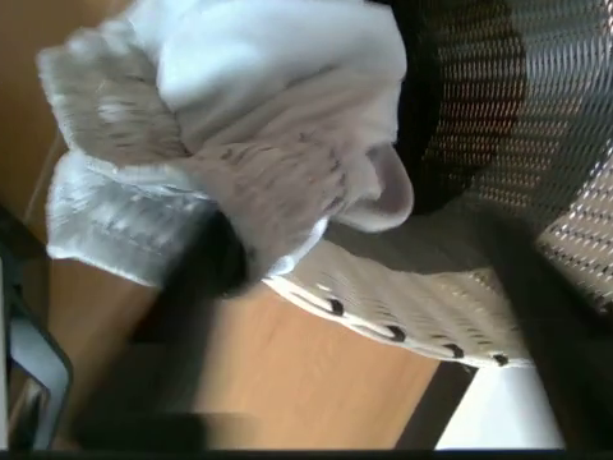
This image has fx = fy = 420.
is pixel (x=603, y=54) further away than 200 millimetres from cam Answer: yep
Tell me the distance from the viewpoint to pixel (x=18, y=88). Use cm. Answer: around 50.9 centimetres
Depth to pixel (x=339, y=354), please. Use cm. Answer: around 78.5 centimetres
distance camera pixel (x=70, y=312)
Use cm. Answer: around 54.9 centimetres
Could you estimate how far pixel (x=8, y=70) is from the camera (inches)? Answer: around 19.7 inches
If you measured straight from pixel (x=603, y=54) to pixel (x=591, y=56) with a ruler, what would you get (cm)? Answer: around 1.2 centimetres
